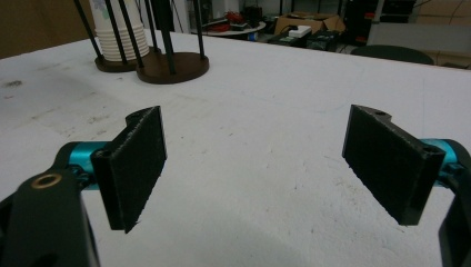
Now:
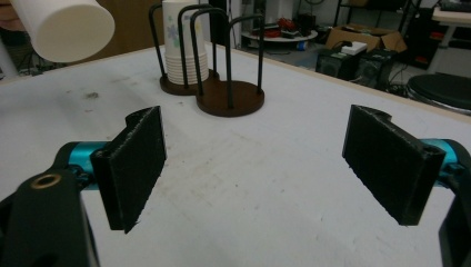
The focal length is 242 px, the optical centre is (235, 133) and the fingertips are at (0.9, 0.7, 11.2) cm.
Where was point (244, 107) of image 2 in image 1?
[188, 71]
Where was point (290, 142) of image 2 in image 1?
[237, 95]
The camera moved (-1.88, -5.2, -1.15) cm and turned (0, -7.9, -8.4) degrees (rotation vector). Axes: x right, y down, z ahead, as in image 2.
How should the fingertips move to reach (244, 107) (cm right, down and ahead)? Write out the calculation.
Match in image 1: (188, 71)
Lens distortion: small
Without the rotation = (188, 71) rotated by (0, 7.9, 8.4) degrees = (231, 68)
Shift in y = 68 − 107 = -39 px
Pixels from centre = 68 − 133 = -65 px
Depth = (focal length × move down − pixels from centre × move ahead) / shift = (242 × (-5.2) − (-65) × (-1.15)) / (-39) = (-1258.4 − 74.75) / (-39) = -1333.15 / (-39) = 34.2 cm
Right of the camera = (x − centre x) × depth / focal length = (244 − 235) × 34.2 / 242 = 1.3 cm
Down from the camera = (y − centre y) × depth / focal length = (107 − 133) × 34.2 / 242 = -3.7 cm
From the fingertips = (right, down, depth) − fingertips = (1.3, -3.7, 34.2) − (0.9, 0.7, 11.2) = (0.4, -4.4, 23.0) cm
Would the fingertips close on that exact spot? no
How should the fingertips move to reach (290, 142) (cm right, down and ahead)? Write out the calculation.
Match in image 1: (237, 95)
Lens distortion: small
Without the rotation = (237, 95) rotated by (0, 7.9, 8.4) degrees = (276, 98)
Shift in y = 98 − 142 = -44 px
Pixels from centre = 98 − 133 = -35 px
Depth = (focal length × move down − pixels from centre × move ahead) / shift = (242 × (-5.2) − (-35) × (-1.15)) / (-44) = (-1258.4 − 40.25) / (-44) = -1298.65 / (-44) = 29.5 cm
Right of the camera = (x − centre x) × depth / focal length = (290 − 235) × 29.5 / 242 = 6.7 cm
Down from the camera = (y − centre y) × depth / focal length = (142 − 133) × 29.5 / 242 = 1.1 cm
From the fingertips = (right, down, depth) − fingertips = (6.7, 1.1, 29.5) − (0.9, 0.7, 11.2) = (5.8, 0.4, 18.3) cm
Would the fingertips close on that exact spot? no
